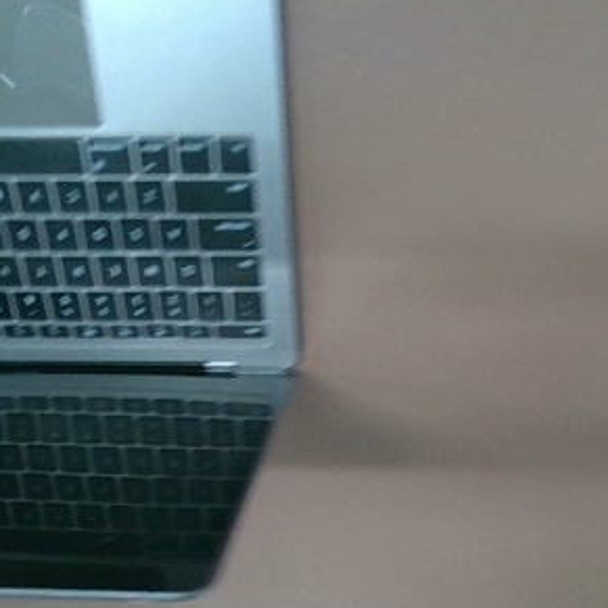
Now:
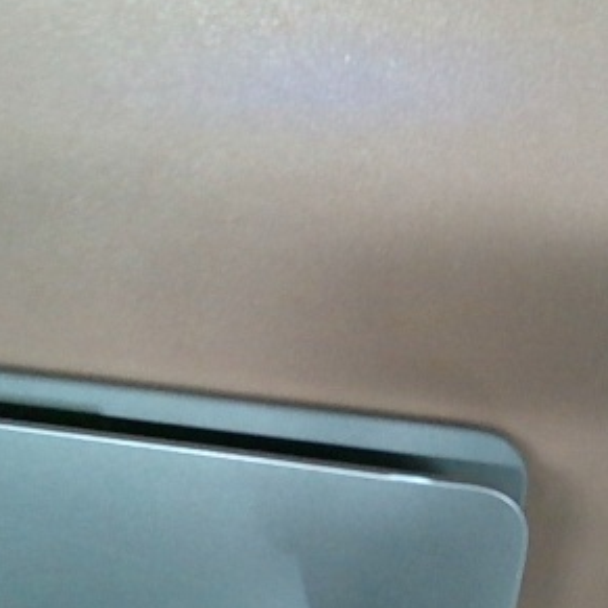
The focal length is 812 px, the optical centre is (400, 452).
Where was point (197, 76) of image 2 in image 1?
out of view
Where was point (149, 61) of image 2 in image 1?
out of view
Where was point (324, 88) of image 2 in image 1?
out of view
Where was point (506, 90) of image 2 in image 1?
out of view
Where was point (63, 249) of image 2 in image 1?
out of view
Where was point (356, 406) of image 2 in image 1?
out of view
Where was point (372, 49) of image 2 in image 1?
out of view
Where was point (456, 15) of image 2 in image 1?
out of view
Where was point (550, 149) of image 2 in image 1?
out of view
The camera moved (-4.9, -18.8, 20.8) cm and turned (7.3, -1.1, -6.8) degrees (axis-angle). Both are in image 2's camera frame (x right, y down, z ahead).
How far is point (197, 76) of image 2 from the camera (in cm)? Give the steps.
Match in image 1: out of view, so can't triangulate
Estimated depth ≈ 14.4 cm
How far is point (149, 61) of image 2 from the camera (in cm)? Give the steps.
Match in image 1: out of view, so can't triangulate
Estimated depth ≈ 14.4 cm
